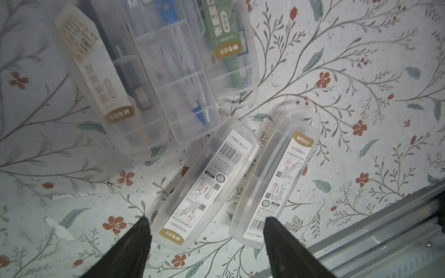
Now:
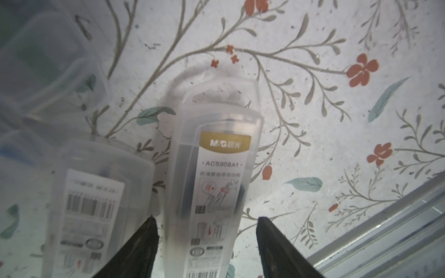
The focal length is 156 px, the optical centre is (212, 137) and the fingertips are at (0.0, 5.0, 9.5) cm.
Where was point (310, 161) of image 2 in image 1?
[327, 171]
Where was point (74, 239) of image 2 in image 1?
[212, 171]
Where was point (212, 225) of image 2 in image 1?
[280, 187]
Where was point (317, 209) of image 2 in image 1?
[324, 206]
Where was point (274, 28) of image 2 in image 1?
[326, 95]
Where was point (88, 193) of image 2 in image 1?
[234, 145]
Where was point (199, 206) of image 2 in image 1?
[279, 171]
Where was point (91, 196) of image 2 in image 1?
[234, 147]
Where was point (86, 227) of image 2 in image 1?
[222, 165]
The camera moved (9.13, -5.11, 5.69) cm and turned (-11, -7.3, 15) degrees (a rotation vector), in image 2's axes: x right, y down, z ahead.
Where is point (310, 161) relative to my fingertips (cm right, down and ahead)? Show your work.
Same point in image 1: (327, 171)
Lens distortion: small
With the camera's turn undone = (327, 171) rotated by (11, 7.3, -15) degrees = (362, 106)
Shift in y = 106 - 161 = -55 px
Pixels from centre = 106 - 137 = -31 px
Depth = (focal length * move down - pixels from centre * move ahead) / shift = (156 * (-5.11) - (-31) * 5.69) / (-55) = (-797.16 - (-176.39)) / (-55) = -620.77 / (-55) = 11.3 cm
Right of the camera = (x - centre x) * depth / focal length = (310 - 212) * 11.3 / 156 = 7.1 cm
Down from the camera = (y - centre y) * depth / focal length = (161 - 137) * 11.3 / 156 = 1.7 cm
Offset = (right, down, depth) - fingertips = (7.1, 1.7, 11.3) - (0.0, 5.0, 9.5) = (7.1, -3.3, 1.8) cm
Would the fingertips close on that exact spot? no
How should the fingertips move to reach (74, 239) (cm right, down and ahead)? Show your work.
Same point in image 1: (212, 171)
Lens distortion: small
With the camera's turn undone = (212, 171) rotated by (11, 7.3, -15) degrees = (236, 137)
Shift in x = 236 - 74 = 162 px
Pixels from centre = 236 - 212 = 24 px
Depth = (focal length * move right - pixels from centre * move ahead) / shift = (156 * 9.13 - 24 * 5.69) / 162 = (1424.28 - 136.56) / 162 = 1287.72 / 162 = 7.9 cm
Right of the camera: about -6.9 cm
Down from the camera: about 4.9 cm
Offset = (right, down, depth) - fingertips = (-6.9, 4.9, 7.9) - (0.0, 5.0, 9.5) = (-6.9, -0.1, -1.6) cm
Would the fingertips close on that exact spot? no
